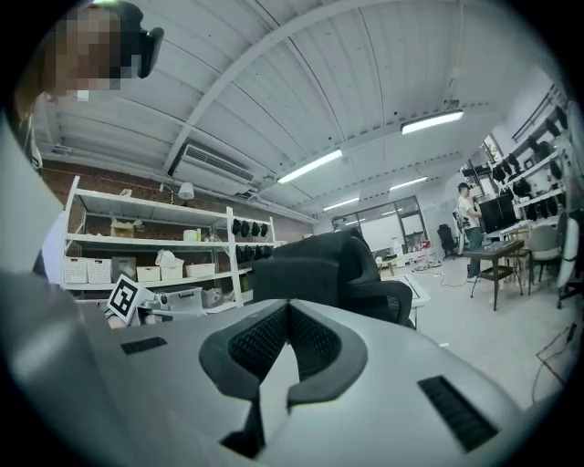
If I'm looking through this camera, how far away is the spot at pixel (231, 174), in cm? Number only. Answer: 218.6
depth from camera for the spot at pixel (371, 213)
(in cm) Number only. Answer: 533.8
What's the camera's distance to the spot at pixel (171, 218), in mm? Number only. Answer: 1628
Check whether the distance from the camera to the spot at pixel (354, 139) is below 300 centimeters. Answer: Yes.
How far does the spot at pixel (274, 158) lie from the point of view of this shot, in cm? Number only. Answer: 240.4
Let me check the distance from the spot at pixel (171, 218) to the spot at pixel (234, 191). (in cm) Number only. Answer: 138.9
